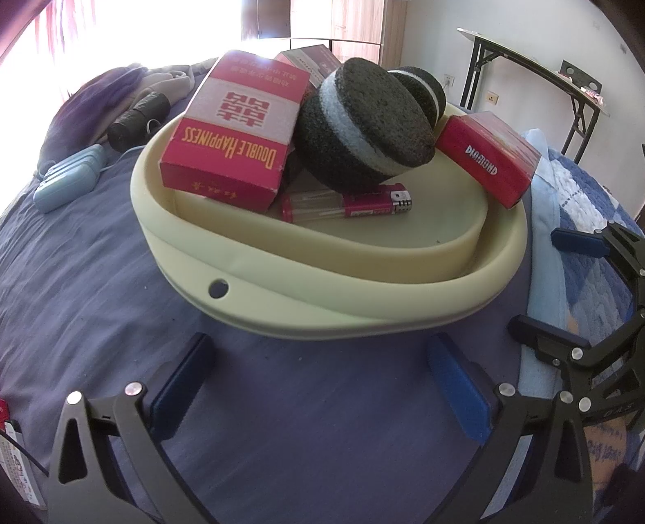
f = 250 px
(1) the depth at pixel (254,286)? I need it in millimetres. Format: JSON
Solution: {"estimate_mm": 82}
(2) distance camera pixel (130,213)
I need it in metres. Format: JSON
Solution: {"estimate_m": 0.137}
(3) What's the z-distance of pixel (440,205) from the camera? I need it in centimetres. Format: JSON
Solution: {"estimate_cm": 14.7}
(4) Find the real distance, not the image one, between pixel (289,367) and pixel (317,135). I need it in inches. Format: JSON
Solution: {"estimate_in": 4.2}
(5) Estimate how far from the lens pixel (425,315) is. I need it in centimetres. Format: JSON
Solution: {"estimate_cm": 7.8}
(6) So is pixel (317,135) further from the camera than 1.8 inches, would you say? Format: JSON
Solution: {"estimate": true}
